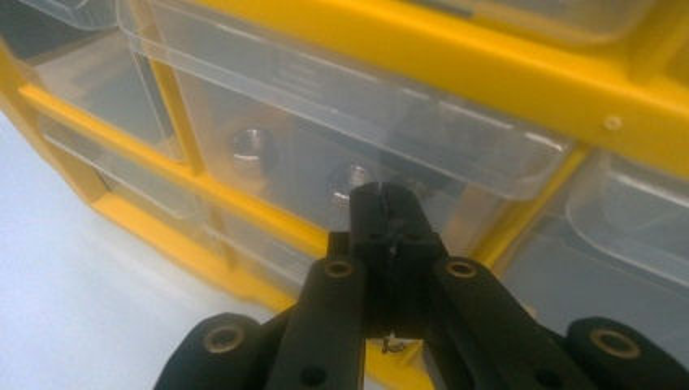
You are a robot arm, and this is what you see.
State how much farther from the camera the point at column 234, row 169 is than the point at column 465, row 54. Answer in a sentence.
The extra depth of the point at column 234, row 169 over the point at column 465, row 54 is 8.5 cm.

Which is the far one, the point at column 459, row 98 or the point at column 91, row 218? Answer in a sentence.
Of the point at column 459, row 98 and the point at column 91, row 218, the one farther from the camera is the point at column 91, row 218.

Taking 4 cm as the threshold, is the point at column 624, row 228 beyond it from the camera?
Yep.

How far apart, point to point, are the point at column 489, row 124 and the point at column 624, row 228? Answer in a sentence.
The estimated distance from the point at column 624, row 228 to the point at column 489, row 124 is 3.1 cm.

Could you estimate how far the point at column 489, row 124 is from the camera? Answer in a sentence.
The camera sees the point at column 489, row 124 at a depth of 7.4 cm.

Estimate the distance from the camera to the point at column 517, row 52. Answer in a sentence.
The point at column 517, row 52 sits 6.1 cm from the camera.

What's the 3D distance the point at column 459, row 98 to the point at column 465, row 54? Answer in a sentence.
The Euclidean distance from the point at column 459, row 98 to the point at column 465, row 54 measures 1.1 cm.

